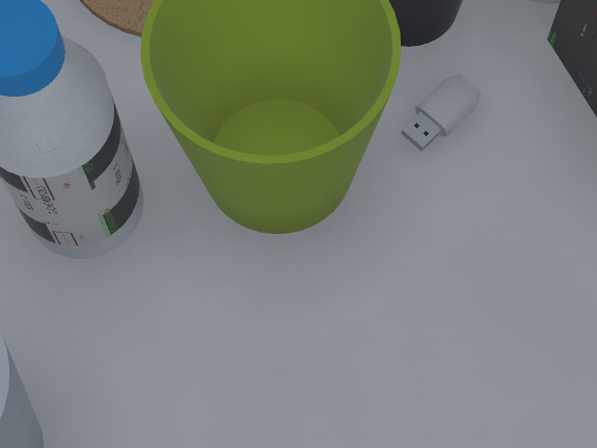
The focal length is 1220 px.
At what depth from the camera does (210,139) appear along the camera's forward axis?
508 mm

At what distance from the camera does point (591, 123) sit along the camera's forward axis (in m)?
0.519

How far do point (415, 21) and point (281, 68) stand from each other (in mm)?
60

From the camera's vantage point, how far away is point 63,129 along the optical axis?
1.329 ft

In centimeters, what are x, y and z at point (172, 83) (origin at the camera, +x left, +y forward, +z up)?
(4.6, 45.2, 5.2)

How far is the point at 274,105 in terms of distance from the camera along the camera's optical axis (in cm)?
51.9

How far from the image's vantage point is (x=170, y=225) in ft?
1.652

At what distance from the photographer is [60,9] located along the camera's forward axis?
21.34 inches

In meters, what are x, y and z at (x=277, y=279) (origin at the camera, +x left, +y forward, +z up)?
(0.008, 0.494, -0.022)

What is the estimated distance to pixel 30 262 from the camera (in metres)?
0.498

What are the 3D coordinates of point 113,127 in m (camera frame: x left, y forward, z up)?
(0.065, 0.432, 0.034)

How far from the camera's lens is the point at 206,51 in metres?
0.472

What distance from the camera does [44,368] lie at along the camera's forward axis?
1.580 ft
